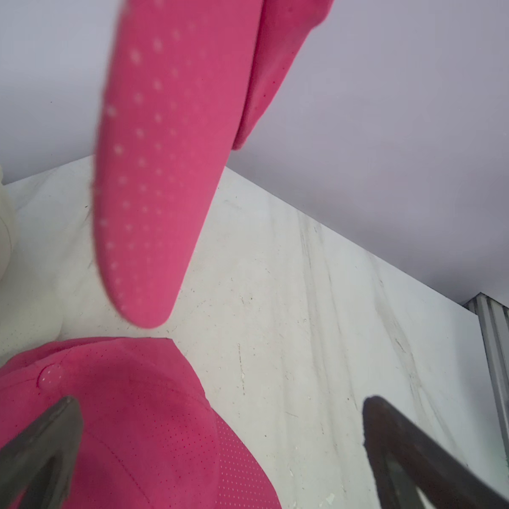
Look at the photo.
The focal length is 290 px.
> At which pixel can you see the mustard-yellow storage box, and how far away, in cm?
The camera can't see the mustard-yellow storage box from here.
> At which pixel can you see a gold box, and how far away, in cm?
I can't tell, because I don't see any gold box.
> Point to the pink crown.
(110, 418)
